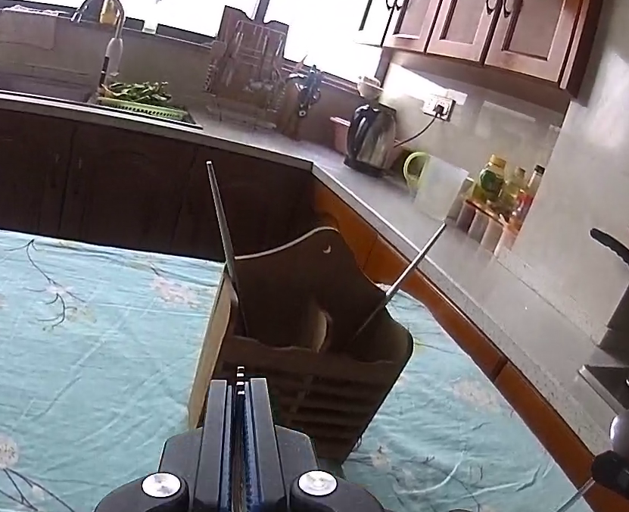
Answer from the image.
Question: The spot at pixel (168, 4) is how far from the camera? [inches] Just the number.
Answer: 68.7

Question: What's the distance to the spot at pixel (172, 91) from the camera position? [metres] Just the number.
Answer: 1.754

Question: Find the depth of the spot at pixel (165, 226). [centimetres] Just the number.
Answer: 142.3

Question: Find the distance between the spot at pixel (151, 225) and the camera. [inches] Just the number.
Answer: 55.3

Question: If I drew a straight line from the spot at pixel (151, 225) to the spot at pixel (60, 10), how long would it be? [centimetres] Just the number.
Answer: 113.6

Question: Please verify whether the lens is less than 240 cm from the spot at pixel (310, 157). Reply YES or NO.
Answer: YES

